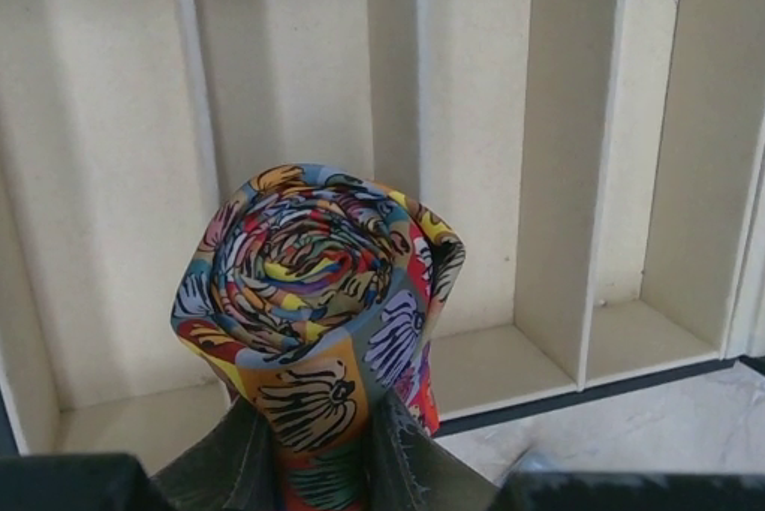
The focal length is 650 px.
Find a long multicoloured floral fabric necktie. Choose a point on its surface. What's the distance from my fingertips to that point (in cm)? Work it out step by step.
Where the fingertips would meet: pixel (324, 382), depth ≈ 14.6 cm
Long multicoloured floral fabric necktie: pixel (330, 258), depth ≈ 13.9 cm
Ahead = object depth − fingertip depth = 13.9 − 14.6 = -0.7 cm
Right of the fingertips ≈ 0.1 cm
Down from the fingertips ≈ -2.8 cm
Distance = √(ahead² + right² + down²) = √((-0.7)² + 0.1² + (-2.8)²) = 2.9 cm
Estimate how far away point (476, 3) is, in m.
0.214
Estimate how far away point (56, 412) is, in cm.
21.9
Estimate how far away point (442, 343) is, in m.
0.254
